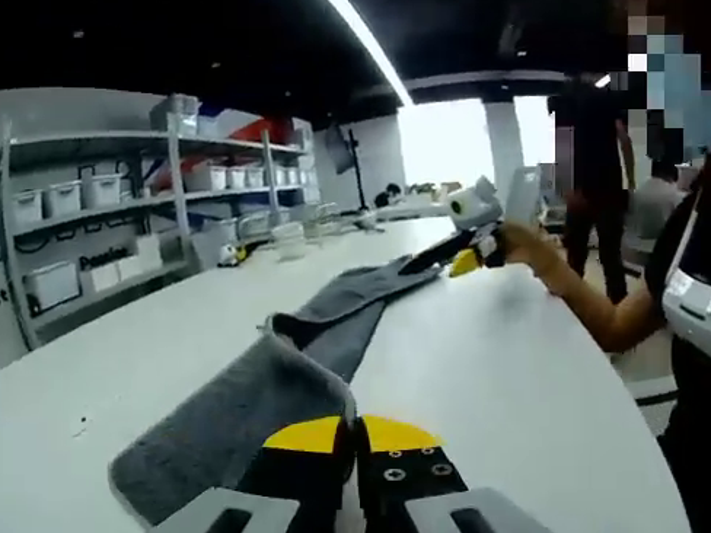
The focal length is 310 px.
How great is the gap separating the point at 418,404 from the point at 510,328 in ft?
0.624

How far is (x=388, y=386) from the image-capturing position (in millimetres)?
297

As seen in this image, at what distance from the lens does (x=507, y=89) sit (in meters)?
4.722

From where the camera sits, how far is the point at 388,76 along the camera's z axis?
12.150 feet

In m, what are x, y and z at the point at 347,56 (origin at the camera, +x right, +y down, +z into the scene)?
(-0.091, -2.847, 3.473)

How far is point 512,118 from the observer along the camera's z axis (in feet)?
16.442

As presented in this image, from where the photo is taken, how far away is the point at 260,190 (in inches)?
138.06

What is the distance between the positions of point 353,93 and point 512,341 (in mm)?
5430

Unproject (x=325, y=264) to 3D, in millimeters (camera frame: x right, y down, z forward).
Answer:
(-93, -7, 966)

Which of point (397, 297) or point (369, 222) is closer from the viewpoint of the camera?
point (397, 297)

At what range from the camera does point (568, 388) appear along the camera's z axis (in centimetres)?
22.6

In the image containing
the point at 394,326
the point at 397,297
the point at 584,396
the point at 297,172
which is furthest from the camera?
the point at 297,172

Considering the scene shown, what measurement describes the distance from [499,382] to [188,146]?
10.702 ft

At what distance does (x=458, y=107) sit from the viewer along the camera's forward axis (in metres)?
5.324

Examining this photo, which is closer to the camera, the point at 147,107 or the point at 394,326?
the point at 394,326

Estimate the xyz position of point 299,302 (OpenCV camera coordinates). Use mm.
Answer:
(-114, 72, 619)

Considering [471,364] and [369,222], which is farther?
[369,222]

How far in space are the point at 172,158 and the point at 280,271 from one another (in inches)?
78.76

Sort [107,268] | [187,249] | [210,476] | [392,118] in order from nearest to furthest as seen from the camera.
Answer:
[210,476]
[107,268]
[187,249]
[392,118]

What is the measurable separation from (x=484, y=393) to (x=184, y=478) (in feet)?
0.873

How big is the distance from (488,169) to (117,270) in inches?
235.32

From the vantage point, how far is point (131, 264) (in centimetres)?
193.7

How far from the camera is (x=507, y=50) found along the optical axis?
3389 mm
